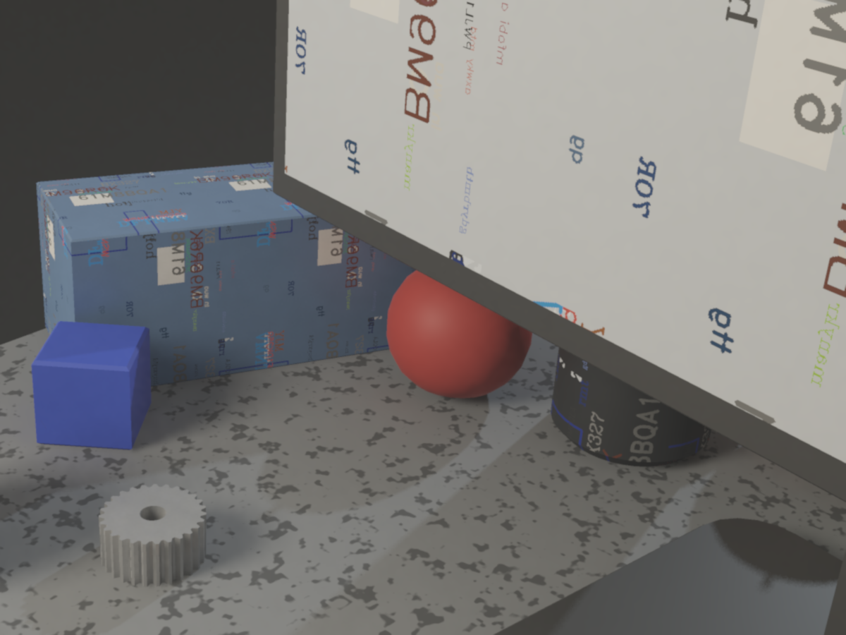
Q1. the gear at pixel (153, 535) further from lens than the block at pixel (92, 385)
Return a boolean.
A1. False

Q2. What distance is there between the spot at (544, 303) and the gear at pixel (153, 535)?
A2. I get 15.3 cm.

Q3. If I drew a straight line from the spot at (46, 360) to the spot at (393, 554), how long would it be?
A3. Straight line: 15.5 cm.

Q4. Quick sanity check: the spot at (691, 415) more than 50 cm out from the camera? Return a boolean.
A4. False

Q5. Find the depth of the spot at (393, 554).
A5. 46.0 cm, roughly.

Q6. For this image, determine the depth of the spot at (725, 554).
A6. Estimated at 45.7 cm.

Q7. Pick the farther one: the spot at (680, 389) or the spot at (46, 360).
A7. The farther one is the spot at (46, 360).

